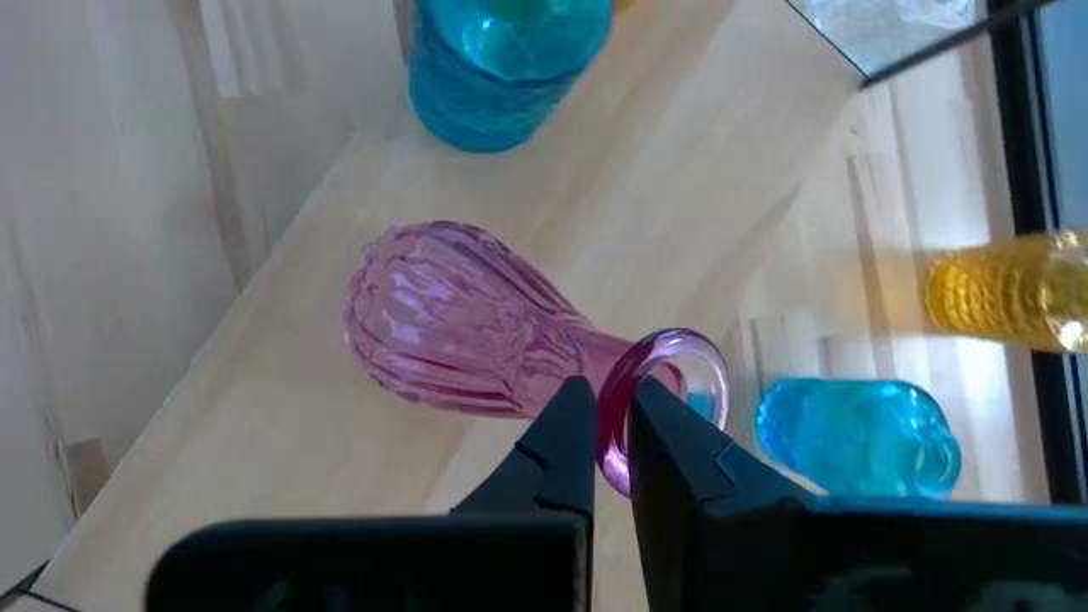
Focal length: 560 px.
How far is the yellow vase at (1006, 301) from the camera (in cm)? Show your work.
True size ≈ 6.0 cm
Edge pixels: (1006, 242), (1006, 340)
Apparent size = 340 - 242 = 98 px
Distance = focal length × true size / apparent size = 560 × 6.0 / 98 = 34.3 cm
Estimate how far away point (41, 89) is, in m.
0.239
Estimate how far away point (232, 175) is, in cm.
26.0
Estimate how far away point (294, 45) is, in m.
0.267
